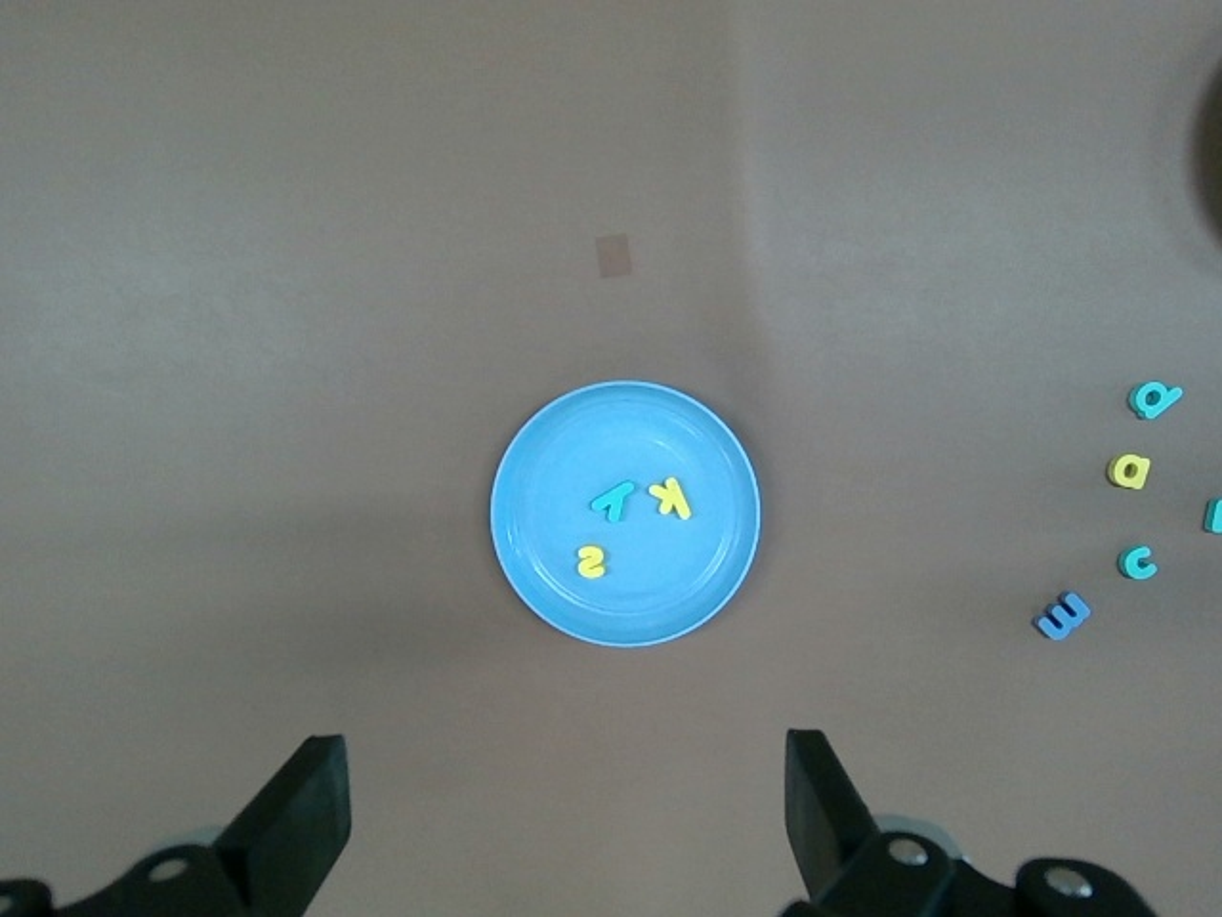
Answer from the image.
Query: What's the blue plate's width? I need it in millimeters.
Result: 199 mm
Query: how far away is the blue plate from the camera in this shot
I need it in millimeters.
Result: 561 mm
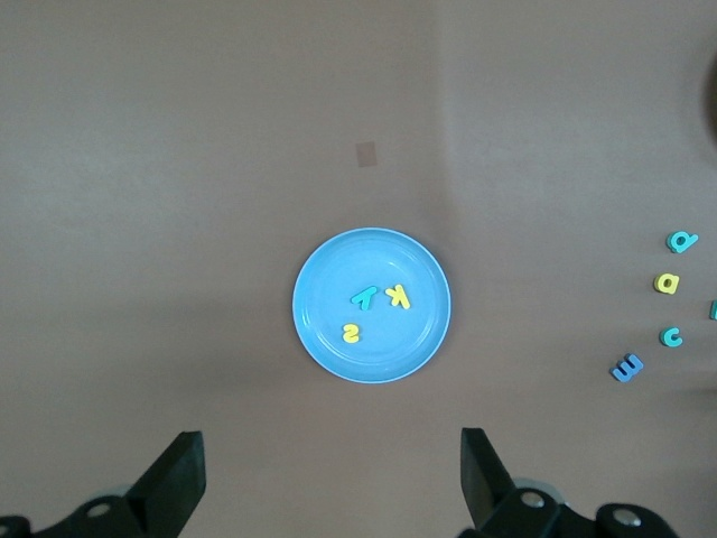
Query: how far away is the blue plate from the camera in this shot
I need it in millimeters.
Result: 561 mm
